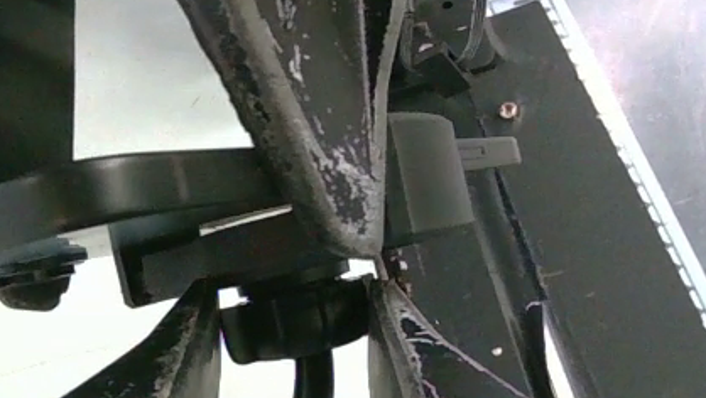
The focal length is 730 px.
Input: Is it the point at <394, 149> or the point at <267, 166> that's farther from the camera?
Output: the point at <394, 149>
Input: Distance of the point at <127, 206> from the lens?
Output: 8.1 cm
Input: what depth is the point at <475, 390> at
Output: 8.4 cm
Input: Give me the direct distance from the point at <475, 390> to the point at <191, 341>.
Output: 4.4 cm
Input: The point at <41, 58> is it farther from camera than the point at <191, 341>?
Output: yes
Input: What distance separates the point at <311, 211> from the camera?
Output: 9.9 cm
